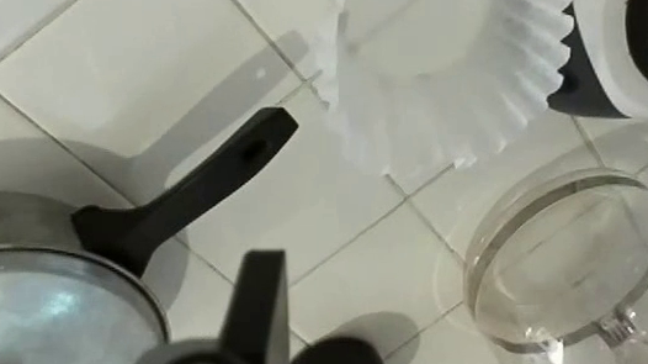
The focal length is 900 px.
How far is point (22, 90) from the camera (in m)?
0.418
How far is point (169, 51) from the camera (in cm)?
43.2
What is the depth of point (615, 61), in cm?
47.0
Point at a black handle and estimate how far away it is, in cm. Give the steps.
Location: (120, 233)
Edge pixels: (91, 252), (283, 146)
Size in pixels = sqrt((283 - 91)**2 + (252 - 146)**2) = 219 px
True size ~ 10.3 cm
Distance = focal length * true size / size in pixels = 900 * 10.3 / 219 = 42.3 cm
